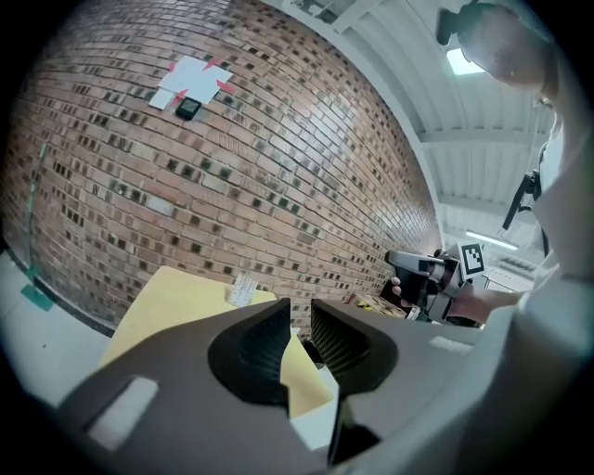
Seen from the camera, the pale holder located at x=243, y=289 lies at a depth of 55.7 cm.
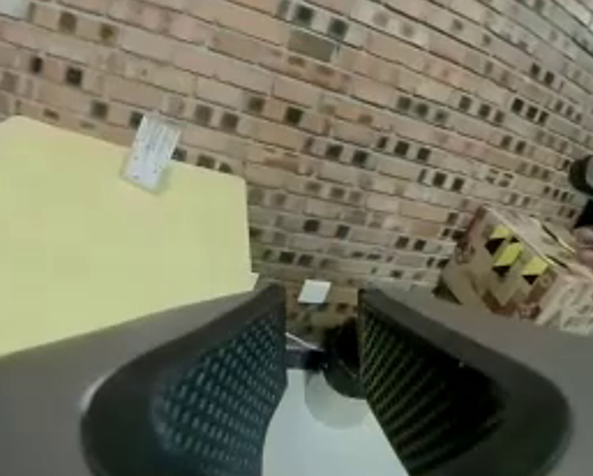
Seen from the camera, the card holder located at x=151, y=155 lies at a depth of 67.3 cm.
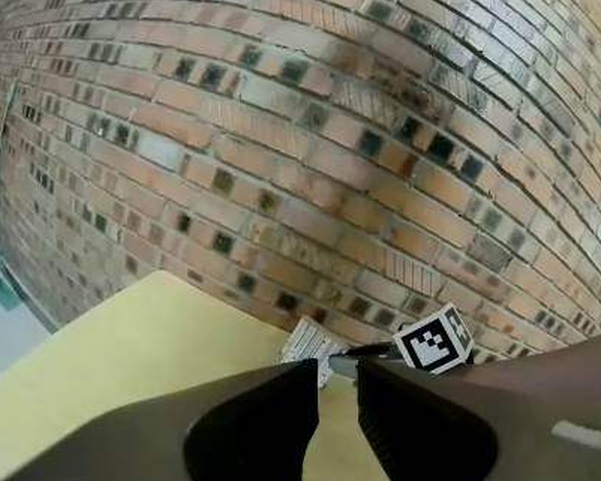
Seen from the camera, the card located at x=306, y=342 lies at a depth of 34.9 cm.
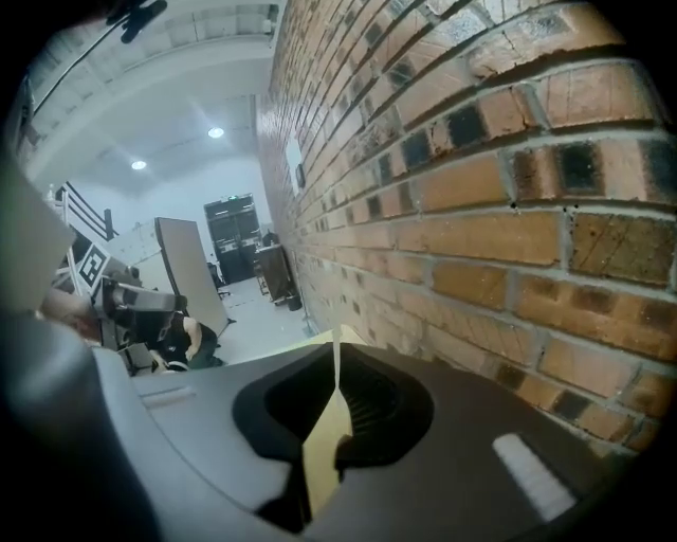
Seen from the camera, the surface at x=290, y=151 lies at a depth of 74.9 cm.
